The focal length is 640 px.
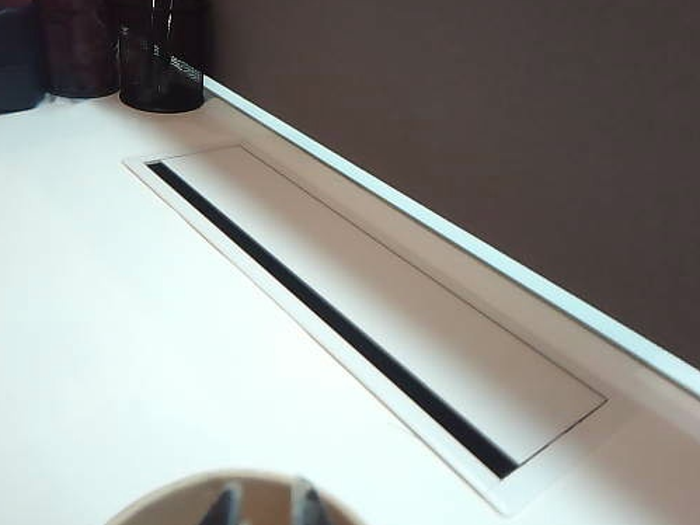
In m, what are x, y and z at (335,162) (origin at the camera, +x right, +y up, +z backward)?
(-0.012, 0.087, -0.551)

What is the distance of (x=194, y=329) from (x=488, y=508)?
17.6 cm

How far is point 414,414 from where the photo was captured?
322mm

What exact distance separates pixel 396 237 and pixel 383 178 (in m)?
0.055

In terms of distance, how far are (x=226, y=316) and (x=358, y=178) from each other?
21.3cm

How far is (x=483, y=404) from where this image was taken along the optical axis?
0.335m

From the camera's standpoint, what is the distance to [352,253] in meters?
0.443

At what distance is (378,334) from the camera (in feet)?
1.218

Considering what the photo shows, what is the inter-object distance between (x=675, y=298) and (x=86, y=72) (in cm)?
53.9

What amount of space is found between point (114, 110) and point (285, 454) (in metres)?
0.443

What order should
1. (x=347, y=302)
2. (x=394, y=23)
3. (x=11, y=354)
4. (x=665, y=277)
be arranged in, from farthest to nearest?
(x=394, y=23) > (x=347, y=302) > (x=665, y=277) > (x=11, y=354)

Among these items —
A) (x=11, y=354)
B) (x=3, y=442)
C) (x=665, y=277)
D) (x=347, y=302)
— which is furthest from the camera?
(x=347, y=302)

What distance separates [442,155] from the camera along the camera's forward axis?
0.440 m

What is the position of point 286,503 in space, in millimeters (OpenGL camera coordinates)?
(-17, -63, -171)

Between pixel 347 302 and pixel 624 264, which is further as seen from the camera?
pixel 347 302

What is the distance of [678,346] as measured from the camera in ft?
1.165

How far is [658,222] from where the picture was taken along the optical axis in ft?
1.118

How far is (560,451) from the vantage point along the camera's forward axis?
316 mm

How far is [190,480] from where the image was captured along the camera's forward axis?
0.165 m

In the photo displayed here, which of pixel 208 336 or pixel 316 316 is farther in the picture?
pixel 316 316

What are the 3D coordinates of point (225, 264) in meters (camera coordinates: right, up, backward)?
(-0.081, -0.001, -0.410)

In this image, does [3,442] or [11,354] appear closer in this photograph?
[3,442]

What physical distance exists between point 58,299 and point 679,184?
0.338 m
